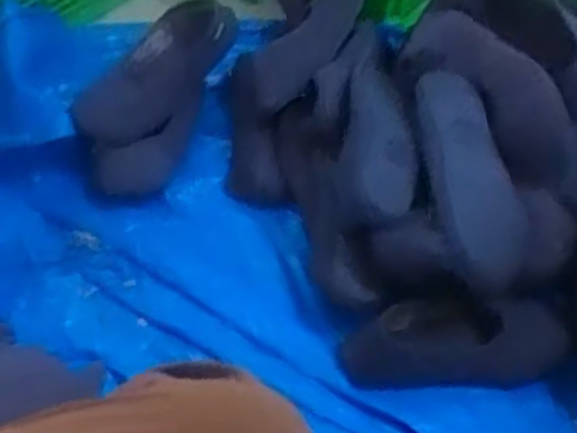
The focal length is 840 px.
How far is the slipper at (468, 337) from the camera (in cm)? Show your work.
Edge pixels: (338, 346), (570, 343)
Actual size parallel to the image plane ≈ 25.6 cm
Apparent size = √((570 − 338)² + (346 − 343)²) = 232 px
Depth = focal length × actual size ÷ apparent size = 840 × 25.6 ÷ 232 = 92.7 cm
